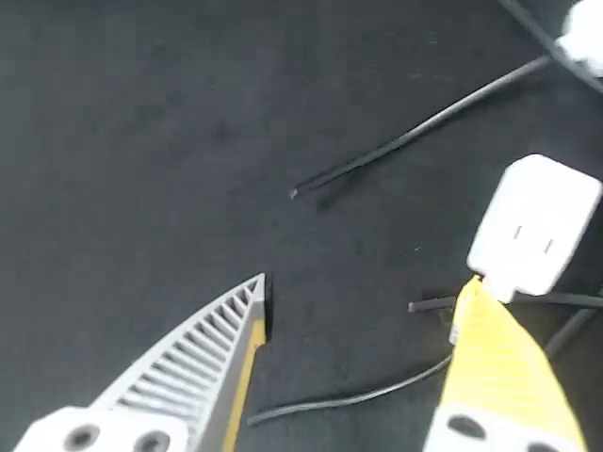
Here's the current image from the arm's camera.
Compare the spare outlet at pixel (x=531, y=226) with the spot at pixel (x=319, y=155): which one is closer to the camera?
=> spare outlet at pixel (x=531, y=226)
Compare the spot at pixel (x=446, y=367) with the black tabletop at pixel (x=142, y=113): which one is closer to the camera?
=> spot at pixel (x=446, y=367)
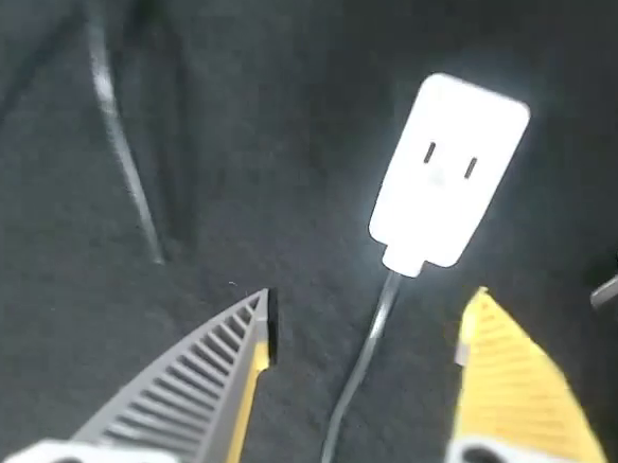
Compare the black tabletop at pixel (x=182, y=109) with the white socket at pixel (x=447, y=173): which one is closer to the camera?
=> white socket
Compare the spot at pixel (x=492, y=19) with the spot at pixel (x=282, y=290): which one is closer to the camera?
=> spot at pixel (x=492, y=19)
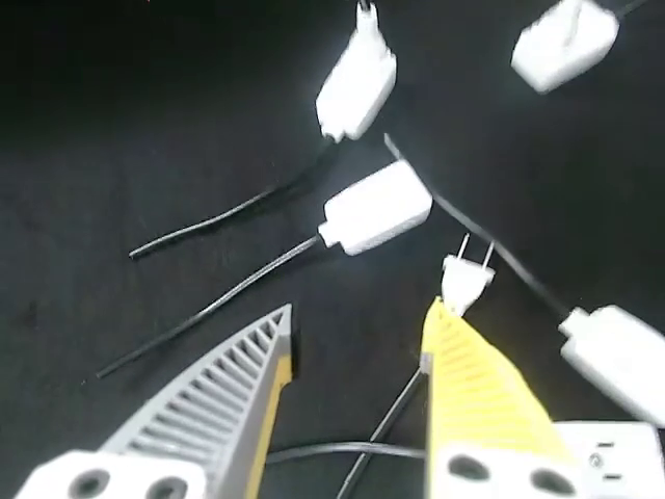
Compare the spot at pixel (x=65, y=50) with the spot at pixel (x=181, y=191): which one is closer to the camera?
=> spot at pixel (x=181, y=191)
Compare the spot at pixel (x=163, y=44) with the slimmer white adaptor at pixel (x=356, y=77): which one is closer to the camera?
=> slimmer white adaptor at pixel (x=356, y=77)
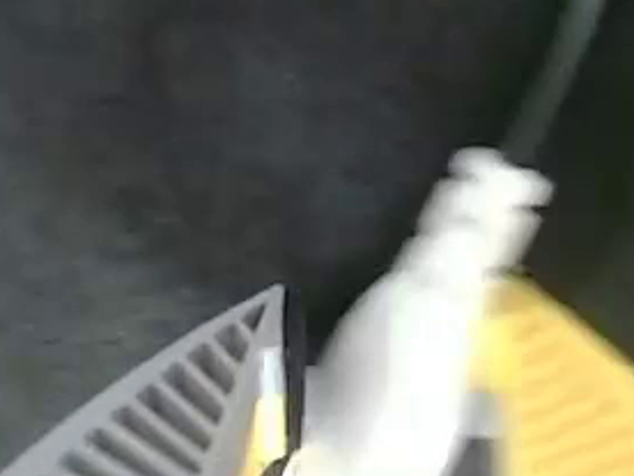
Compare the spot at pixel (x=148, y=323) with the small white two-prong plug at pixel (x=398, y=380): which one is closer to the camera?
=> small white two-prong plug at pixel (x=398, y=380)
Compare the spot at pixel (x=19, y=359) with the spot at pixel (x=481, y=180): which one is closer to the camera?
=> spot at pixel (x=481, y=180)
